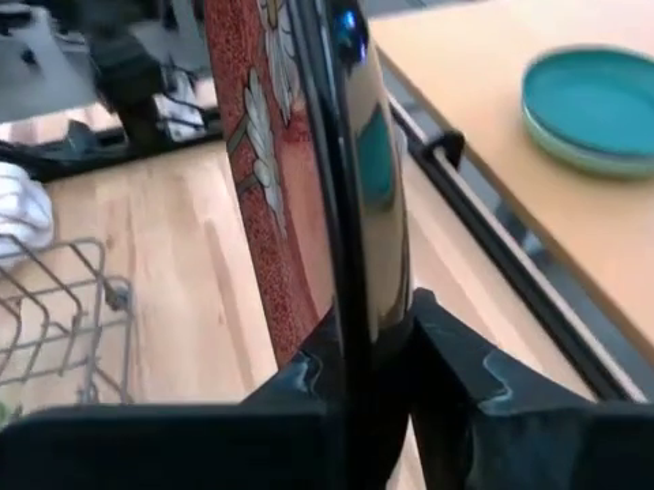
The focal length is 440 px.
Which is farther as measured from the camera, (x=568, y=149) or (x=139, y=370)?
(x=568, y=149)

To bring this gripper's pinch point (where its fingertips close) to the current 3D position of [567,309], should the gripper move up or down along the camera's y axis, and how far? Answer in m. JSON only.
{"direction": "down", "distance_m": 0.053}

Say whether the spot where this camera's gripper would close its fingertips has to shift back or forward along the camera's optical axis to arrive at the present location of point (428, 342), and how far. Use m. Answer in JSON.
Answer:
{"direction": "back", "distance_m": 0.032}

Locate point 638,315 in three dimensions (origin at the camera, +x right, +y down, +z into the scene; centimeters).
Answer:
(35.2, 7.9, 48.8)

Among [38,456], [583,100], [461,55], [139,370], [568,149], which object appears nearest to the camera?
[38,456]

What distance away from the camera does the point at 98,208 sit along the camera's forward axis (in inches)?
24.98

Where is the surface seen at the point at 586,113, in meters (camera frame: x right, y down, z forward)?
(0.416, -0.211, 0.694)

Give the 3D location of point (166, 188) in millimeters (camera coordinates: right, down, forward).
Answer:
(-238, -84, 659)

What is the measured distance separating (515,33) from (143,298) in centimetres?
93.8

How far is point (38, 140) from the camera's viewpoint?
2.322 feet

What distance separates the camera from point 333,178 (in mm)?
63

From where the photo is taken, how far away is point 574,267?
54.5 cm

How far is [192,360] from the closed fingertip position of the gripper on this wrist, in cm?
41.4

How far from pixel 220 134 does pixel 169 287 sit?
0.972ft

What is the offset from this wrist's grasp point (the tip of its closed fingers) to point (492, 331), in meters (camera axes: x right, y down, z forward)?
(0.170, 0.077, 0.372)

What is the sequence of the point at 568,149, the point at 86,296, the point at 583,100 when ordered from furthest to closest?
the point at 583,100 > the point at 568,149 > the point at 86,296

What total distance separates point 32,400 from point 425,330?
508 millimetres

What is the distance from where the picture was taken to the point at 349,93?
0.062m

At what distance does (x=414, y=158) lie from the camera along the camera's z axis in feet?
2.227

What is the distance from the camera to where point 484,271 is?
53.6 cm

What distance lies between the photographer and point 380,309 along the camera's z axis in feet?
0.229

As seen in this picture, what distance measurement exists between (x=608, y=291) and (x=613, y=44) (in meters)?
0.686

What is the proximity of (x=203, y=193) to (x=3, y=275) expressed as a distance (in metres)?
0.262

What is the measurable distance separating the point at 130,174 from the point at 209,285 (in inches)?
10.42

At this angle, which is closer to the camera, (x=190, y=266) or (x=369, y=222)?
(x=369, y=222)

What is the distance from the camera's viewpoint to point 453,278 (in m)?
0.531

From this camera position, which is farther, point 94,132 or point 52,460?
point 94,132
